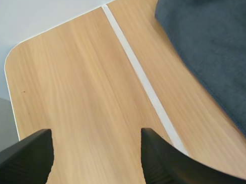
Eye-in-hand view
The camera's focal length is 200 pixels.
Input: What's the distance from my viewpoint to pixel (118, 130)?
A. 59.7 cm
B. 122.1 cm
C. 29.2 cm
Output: C. 29.2 cm
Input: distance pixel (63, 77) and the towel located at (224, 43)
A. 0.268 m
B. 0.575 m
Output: A. 0.268 m
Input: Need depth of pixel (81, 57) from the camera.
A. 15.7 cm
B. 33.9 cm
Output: B. 33.9 cm
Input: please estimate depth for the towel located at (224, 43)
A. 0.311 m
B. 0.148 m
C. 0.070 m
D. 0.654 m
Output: A. 0.311 m
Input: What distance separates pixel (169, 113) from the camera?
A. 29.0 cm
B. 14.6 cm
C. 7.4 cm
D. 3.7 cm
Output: A. 29.0 cm
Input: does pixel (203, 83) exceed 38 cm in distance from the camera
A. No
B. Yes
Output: A. No
